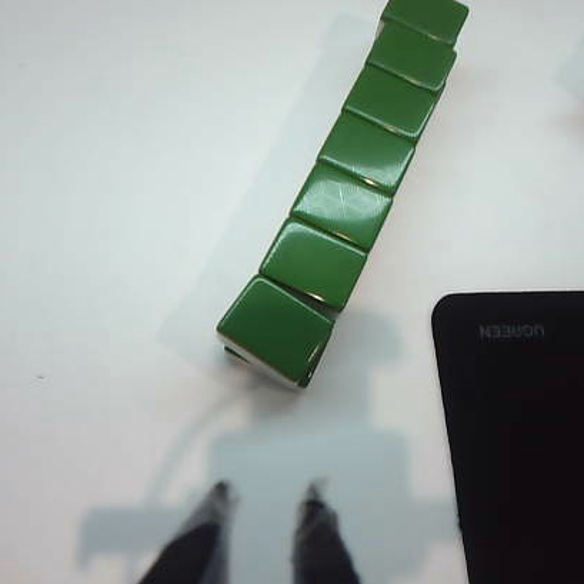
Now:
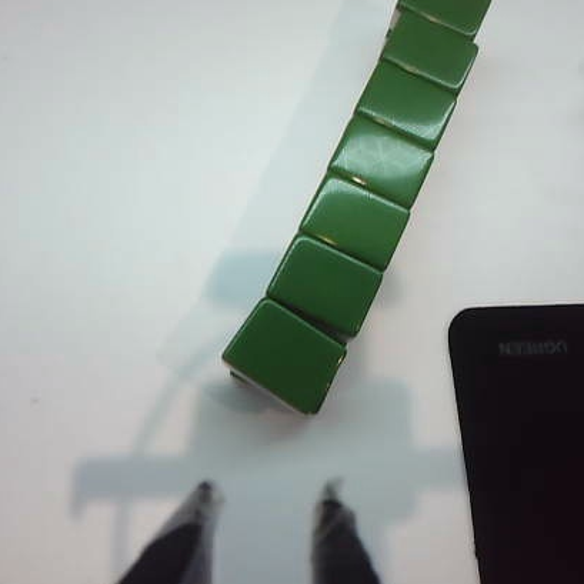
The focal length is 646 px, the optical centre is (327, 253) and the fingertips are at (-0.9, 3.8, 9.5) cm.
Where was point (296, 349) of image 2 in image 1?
[287, 323]
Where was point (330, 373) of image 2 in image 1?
[320, 346]
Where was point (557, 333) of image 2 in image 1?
[536, 318]
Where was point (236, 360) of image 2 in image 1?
[230, 332]
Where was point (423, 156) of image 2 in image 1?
[405, 151]
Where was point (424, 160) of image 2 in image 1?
[406, 154]
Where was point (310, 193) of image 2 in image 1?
[300, 182]
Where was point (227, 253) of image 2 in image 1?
[223, 241]
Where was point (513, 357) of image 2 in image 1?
[492, 339]
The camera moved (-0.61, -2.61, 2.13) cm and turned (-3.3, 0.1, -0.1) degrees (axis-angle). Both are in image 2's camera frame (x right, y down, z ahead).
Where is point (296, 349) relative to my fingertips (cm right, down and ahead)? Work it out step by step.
Match in image 1: (287, 323)
Lens distortion: small
With the camera's turn undone = (287, 323) rotated by (3.3, -0.1, 0.1) degrees = (286, 285)
Shift in y = 285 - 349 = -64 px
Pixels from centre = 285 - 253 = 32 px
Depth = (focal length * move down - pixels from centre * move ahead) / shift = (646 * (-2.61) - 32 * 2.13) / (-64) = (-1686.06 - 68.16) / (-64) = -1754.22 / (-64) = 27.4 cm
Right of the camera = (x - centre x) * depth / focal length = (296 - 327) * 27.4 / 646 = -1.3 cm
Down from the camera = (y - centre y) * depth / focal length = (349 - 253) * 27.4 / 646 = 4.1 cm
From the fingertips = (right, down, depth) - fingertips = (-1.3, 4.1, 27.4) - (-0.9, 3.8, 9.5) = (-0.4, 0.3, 17.9) cm
Between the fingers? no
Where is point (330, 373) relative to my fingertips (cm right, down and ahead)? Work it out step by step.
Match in image 1: (320, 346)
Lens distortion: small
With the camera's turn undone = (320, 346) rotated by (3.3, -0.1, 0.1) degrees = (319, 308)
Shift in y = 308 - 373 = -65 px
Pixels from centre = 308 - 253 = 55 px
Depth = (focal length * move down - pixels from centre * move ahead) / shift = (646 * (-2.61) - 55 * 2.13) / (-65) = (-1686.06 - 117.15) / (-65) = -1803.21 / (-65) = 27.7 cm
Right of the camera = (x - centre x) * depth / focal length = (330 - 327) * 27.7 / 646 = 0.1 cm
Down from the camera = (y - centre y) * depth / focal length = (373 - 253) * 27.7 / 646 = 5.1 cm
From the fingertips = (right, down, depth) - fingertips = (0.1, 5.1, 27.7) - (-0.9, 3.8, 9.5) = (1.0, 1.3, 18.2) cm
Between the fingers? no
